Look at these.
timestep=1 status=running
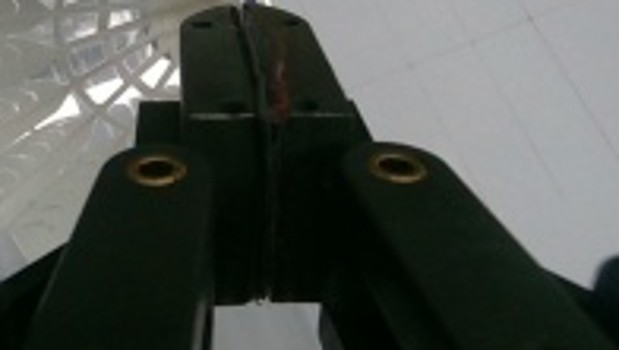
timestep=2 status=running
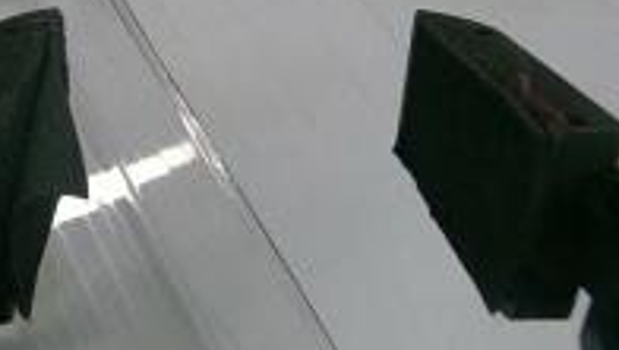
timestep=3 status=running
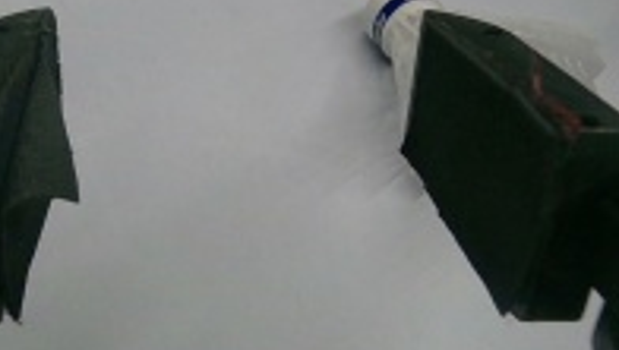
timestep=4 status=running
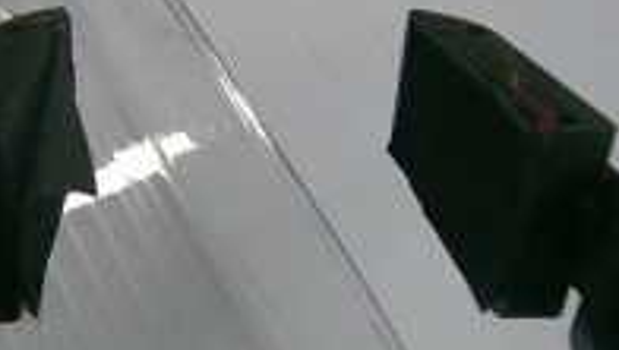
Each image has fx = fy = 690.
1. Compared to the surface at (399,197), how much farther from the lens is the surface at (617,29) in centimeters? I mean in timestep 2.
8.1cm
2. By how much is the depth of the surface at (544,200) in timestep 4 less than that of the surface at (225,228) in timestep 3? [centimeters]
11.2cm
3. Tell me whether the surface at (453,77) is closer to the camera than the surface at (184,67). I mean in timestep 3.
yes
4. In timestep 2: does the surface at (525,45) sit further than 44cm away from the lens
no
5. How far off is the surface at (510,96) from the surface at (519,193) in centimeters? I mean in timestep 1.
4.0cm
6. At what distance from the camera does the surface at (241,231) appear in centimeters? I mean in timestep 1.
9.1cm
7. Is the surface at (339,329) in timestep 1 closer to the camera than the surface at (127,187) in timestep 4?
yes
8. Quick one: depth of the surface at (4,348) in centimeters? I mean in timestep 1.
6.0cm
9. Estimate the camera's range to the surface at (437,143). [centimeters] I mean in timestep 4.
10.4cm
